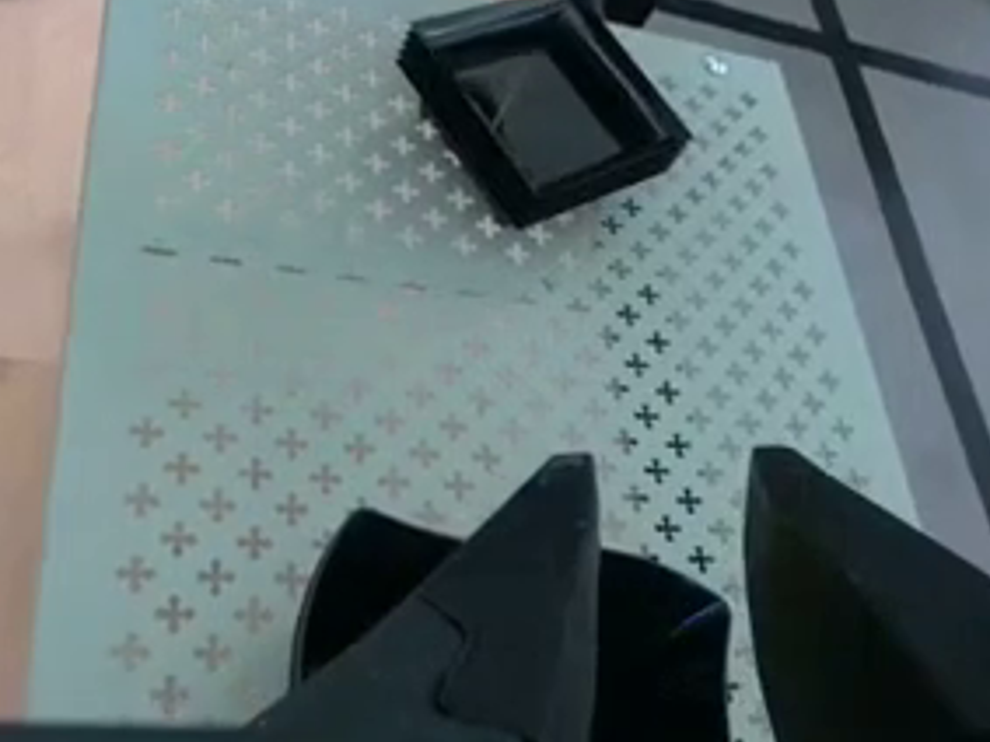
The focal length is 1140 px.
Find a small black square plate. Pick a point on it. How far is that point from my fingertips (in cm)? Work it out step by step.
Where the fingertips would meet: pixel (658, 496), depth ≈ 10.9 cm
Small black square plate: pixel (557, 120), depth ≈ 33.0 cm
Forward = object depth − fingertip depth = 33.0 − 10.9 = 22.1 cm
Right of the fingertips ≈ -0.8 cm
Down from the fingertips ≈ -7.2 cm
Straight-line distance = √(forward² + right² + down²) = √(22.1² + (-0.8)² + (-7.2)²) = 23.3 cm
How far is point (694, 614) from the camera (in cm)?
23.6
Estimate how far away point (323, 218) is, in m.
0.299
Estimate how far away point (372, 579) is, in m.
0.216
